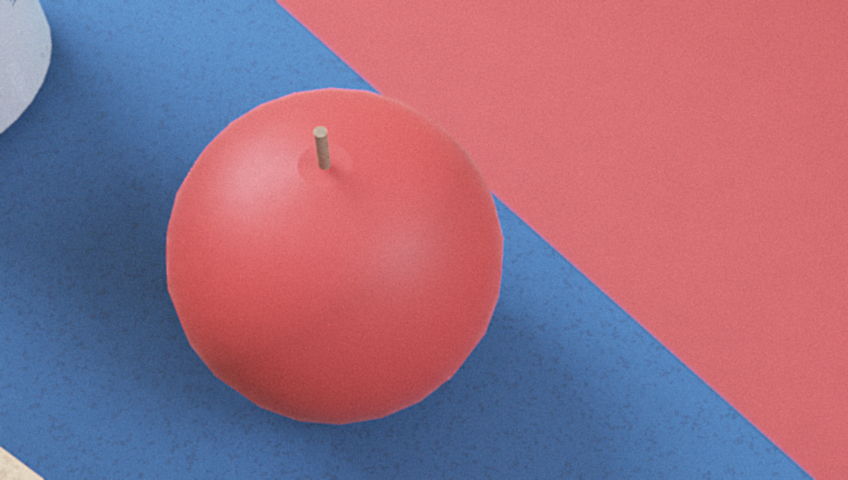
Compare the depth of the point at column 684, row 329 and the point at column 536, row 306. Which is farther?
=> The point at column 684, row 329
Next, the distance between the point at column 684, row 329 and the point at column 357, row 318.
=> ~1102 millimetres
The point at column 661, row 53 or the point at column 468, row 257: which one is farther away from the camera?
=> The point at column 661, row 53
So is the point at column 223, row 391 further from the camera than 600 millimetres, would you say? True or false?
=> False
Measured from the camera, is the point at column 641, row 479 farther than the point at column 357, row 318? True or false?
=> True
